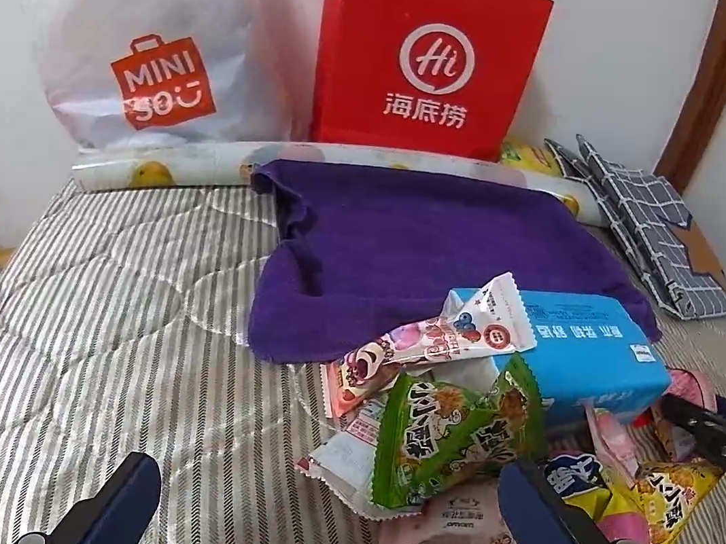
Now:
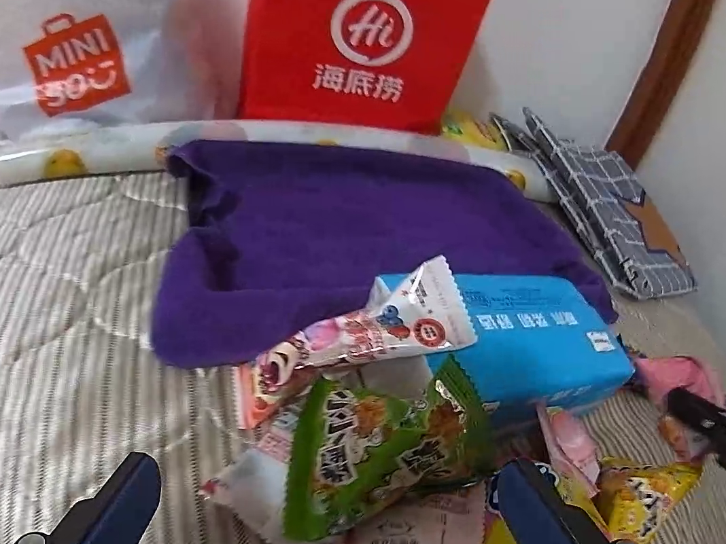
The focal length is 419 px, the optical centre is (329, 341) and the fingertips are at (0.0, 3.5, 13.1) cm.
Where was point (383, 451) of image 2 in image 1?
[461, 429]
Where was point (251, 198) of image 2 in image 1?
[330, 215]
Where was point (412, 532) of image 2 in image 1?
[478, 506]
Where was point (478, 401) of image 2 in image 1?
[538, 393]
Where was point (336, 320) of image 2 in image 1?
[418, 325]
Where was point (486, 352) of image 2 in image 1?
[543, 356]
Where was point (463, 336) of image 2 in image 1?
[525, 341]
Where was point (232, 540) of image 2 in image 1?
[320, 510]
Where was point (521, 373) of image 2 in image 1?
[572, 376]
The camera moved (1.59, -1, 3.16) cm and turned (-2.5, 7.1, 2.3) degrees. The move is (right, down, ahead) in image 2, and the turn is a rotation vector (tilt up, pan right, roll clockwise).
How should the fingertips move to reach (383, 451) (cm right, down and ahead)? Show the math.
In image 1: (461, 429)
Lens distortion: small
Corrected for the turn = (461, 429) rotated by (2.5, -7.1, -2.3) degrees = (408, 404)
Disparity in y = 404 − 451 = -47 px
Pixels from centre = 404 − 341 = 63 px
Depth = (focal length × move down − pixels from centre × move ahead) / disparity = (419 × (-1) − 63 × 3.16) / (-47) = (-419 − 199.08) / (-47) = -618.08 / (-47) = 13.2 cm
Right of the camera = (x − centre x) × depth / focal length = (383 − 329) × 13.2 / 419 = 1.7 cm
Down from the camera = (y − centre y) × depth / focal length = (451 − 341) × 13.2 / 419 = 3.5 cm
Offset = (right, down, depth) − fingertips = (1.7, 3.5, 13.2) − (0.0, 3.5, 13.1) = (1.7, 0.0, 0.1) cm
Is that point where the fingertips would close? yes
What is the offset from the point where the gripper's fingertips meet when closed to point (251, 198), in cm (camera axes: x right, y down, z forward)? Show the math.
In image 1: (330, 215)
Lens distortion: too large to triangulate
Depth ≈ 33.3 cm
Right of the camera ≈ -6.5 cm
Down from the camera ≈ -12.0 cm
Offset = (right, down, depth) − fingertips = (-6.5, -12.0, 33.3) − (0.0, 3.5, 13.1) = (-6.5, -15.5, 20.2) cm
Is that point where the fingertips would close? no
